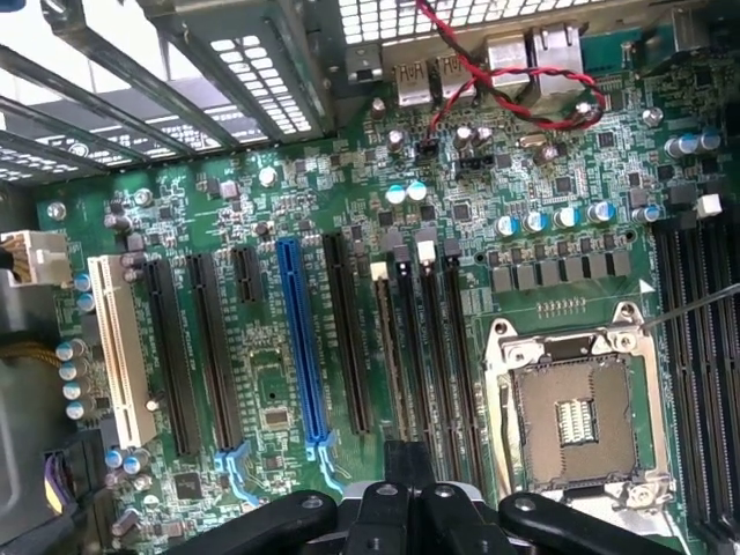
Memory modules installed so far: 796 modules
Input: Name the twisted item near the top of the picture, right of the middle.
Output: It is a twisted pair of red and black wires.
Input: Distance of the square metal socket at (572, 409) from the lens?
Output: I'd estimate 20.5 cm.
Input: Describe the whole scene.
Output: A green circuit board sits inside a metal computer case, with several long expansion and memory slots and a square processor socket on the right. Red and black wires loop near the ports at the top. Part of a black gripper reaches in from the bottom edge.
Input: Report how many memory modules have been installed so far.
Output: So far, 796 modules have been installed.
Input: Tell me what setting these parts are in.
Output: They are inside an open metal computer case.
